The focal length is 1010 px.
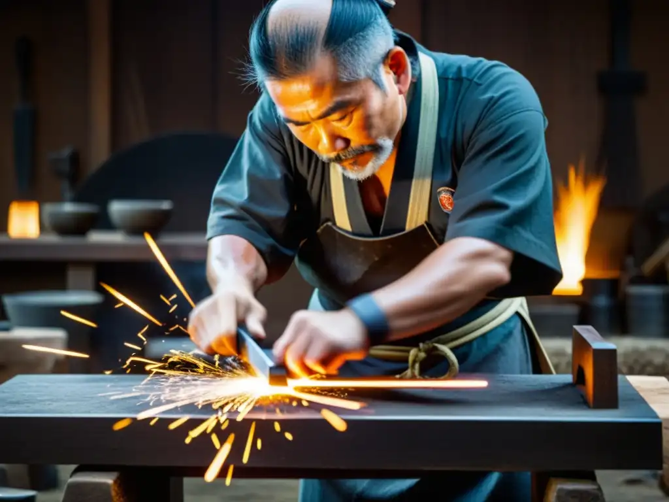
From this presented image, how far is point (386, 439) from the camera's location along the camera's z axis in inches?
79.4

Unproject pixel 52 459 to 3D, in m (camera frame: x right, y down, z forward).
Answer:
(-0.58, 0.43, 2.06)

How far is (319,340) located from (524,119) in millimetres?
754

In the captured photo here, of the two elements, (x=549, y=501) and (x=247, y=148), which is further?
(x=247, y=148)

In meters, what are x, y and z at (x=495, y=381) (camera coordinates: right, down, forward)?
(0.38, 0.31, 2.40)

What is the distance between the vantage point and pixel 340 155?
2383 millimetres

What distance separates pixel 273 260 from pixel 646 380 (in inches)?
39.7

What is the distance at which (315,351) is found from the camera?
2.15 meters

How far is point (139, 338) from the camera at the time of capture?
540 cm

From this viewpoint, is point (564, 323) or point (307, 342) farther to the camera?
point (564, 323)

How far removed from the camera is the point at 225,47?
609 cm

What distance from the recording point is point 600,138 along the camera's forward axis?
19.5ft

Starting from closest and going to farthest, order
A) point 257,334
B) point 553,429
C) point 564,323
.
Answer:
point 553,429, point 257,334, point 564,323

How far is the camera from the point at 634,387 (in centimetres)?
234

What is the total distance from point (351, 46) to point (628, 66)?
158 inches

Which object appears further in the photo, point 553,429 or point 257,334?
point 257,334

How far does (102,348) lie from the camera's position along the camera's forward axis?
536 cm

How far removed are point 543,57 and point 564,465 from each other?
14.1ft

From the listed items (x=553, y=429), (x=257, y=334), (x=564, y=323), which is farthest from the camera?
(x=564, y=323)

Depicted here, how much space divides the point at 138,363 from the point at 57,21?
2.21m

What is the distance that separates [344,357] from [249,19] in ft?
13.9

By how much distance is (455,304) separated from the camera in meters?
2.29

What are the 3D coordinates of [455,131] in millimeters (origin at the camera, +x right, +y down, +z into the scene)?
(303, -300, 2520)
